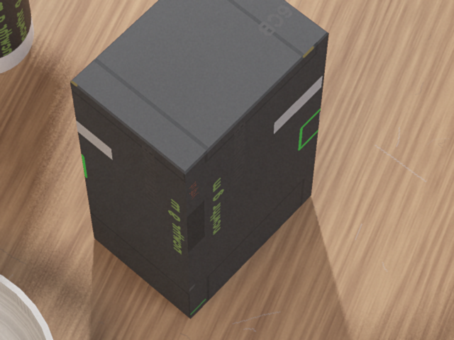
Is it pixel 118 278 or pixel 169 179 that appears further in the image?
pixel 118 278

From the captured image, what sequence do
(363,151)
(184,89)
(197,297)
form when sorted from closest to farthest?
(184,89) → (197,297) → (363,151)

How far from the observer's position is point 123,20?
0.944 m

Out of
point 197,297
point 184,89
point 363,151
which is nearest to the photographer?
point 184,89

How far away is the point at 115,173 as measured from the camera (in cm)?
78.4

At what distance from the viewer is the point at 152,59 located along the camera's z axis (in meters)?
0.744

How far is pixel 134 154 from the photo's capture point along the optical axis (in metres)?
0.748

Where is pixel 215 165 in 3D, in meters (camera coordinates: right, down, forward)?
(-0.005, -0.002, 0.743)

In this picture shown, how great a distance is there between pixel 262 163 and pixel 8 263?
160 mm

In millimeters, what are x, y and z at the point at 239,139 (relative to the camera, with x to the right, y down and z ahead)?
(5, -13, 746)

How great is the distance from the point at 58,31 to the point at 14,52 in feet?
0.107

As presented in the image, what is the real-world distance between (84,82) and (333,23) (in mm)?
241

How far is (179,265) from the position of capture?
81.3 centimetres

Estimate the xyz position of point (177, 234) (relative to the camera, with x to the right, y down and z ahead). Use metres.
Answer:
(-0.022, 0.029, 0.782)

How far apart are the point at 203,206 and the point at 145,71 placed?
68 mm

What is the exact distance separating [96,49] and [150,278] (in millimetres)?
143

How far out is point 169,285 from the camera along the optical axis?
84.7cm

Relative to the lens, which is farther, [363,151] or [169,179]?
[363,151]

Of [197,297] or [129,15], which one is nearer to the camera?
[197,297]

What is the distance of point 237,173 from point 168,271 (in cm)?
8.3

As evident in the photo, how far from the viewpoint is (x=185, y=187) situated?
73.1cm

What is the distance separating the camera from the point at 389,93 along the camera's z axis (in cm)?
92.4

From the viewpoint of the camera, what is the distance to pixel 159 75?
2.430ft
